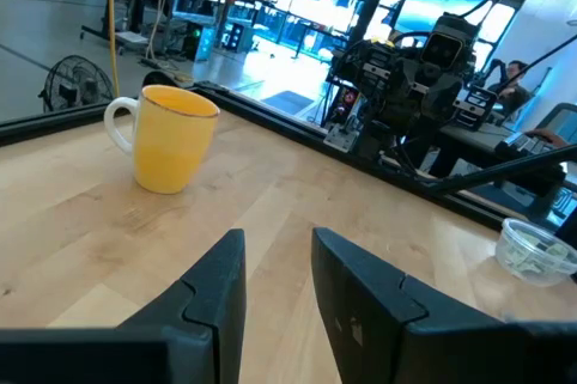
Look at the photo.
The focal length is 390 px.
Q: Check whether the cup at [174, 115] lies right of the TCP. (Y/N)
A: N
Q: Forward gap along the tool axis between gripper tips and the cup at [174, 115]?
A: 28.3 centimeters
